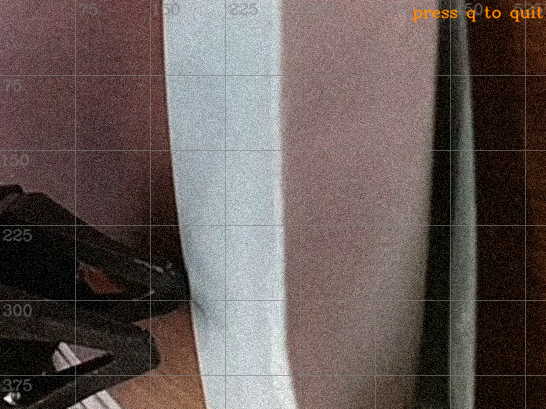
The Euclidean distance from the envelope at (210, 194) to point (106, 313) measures eight centimetres.
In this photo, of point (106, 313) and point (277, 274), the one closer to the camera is point (277, 274).
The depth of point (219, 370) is twenty centimetres.
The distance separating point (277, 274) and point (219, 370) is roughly six centimetres.
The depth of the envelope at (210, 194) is eighteen centimetres.
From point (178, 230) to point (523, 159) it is thirteen centimetres.
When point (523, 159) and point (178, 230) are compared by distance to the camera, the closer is point (523, 159).
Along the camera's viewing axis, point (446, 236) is eleven centimetres out.
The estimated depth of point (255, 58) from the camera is fifteen centimetres.
